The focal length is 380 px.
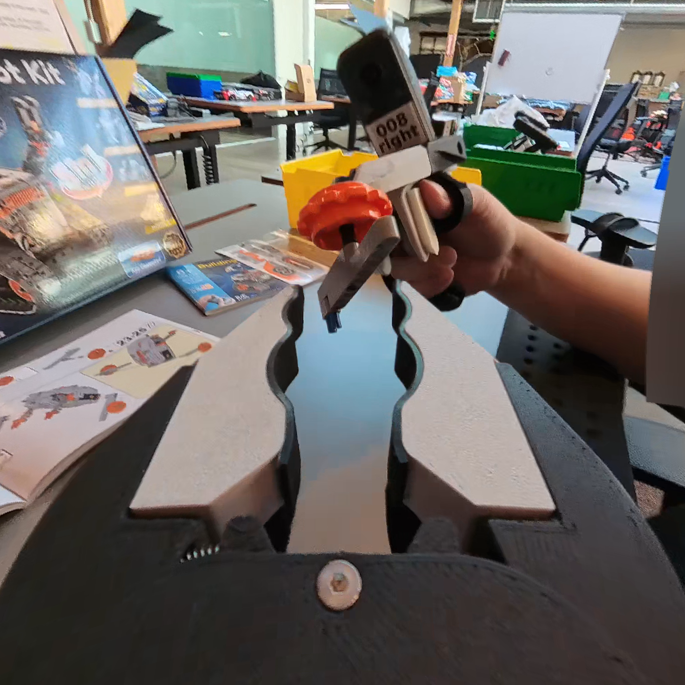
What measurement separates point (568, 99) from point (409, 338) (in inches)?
160.85

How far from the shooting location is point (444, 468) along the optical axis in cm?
7.0

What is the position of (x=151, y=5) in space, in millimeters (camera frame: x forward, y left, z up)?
(3841, 2019, 3584)

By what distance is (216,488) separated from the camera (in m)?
0.068

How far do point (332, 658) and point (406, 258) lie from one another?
9.09 inches

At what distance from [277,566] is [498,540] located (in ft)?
0.110

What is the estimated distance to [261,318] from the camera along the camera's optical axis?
11.2 centimetres

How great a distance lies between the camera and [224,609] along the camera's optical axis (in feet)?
0.166

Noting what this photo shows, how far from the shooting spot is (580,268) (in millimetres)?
295

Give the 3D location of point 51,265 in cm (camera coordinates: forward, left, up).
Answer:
(34.6, 26.4, 7.2)

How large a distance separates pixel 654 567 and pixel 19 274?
0.429 metres

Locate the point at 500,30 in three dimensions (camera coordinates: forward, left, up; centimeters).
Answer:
(301.6, -133.8, 265.5)

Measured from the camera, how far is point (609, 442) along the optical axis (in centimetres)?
26.7

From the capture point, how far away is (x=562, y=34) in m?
2.841

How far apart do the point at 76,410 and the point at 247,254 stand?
1.029 ft

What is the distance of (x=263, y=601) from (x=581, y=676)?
38 millimetres

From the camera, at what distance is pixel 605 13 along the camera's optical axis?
268.6cm

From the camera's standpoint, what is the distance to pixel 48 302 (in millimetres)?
345
